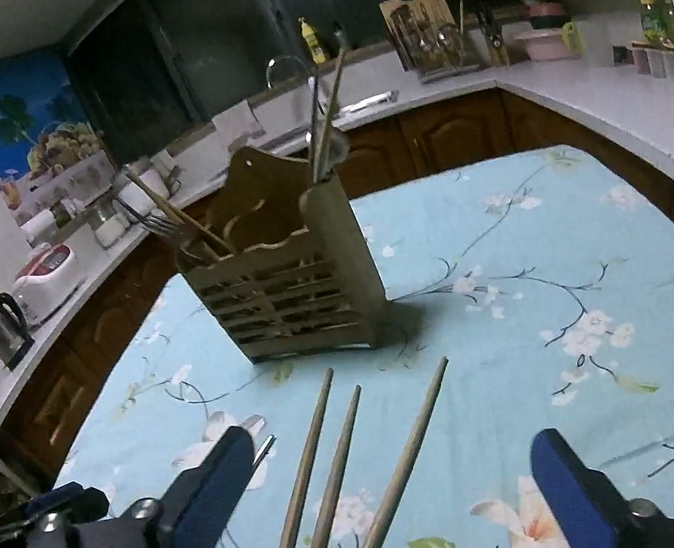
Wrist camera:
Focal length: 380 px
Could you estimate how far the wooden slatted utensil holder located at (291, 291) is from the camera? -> 294 millimetres
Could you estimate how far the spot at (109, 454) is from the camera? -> 348 millimetres
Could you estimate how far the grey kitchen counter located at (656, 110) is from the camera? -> 382 millimetres
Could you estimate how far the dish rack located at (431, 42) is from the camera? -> 1289 millimetres
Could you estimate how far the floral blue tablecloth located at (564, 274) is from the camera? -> 273 millimetres
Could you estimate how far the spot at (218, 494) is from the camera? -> 80 millimetres
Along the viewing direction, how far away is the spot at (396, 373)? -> 270 millimetres
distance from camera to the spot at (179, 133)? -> 2036 millimetres
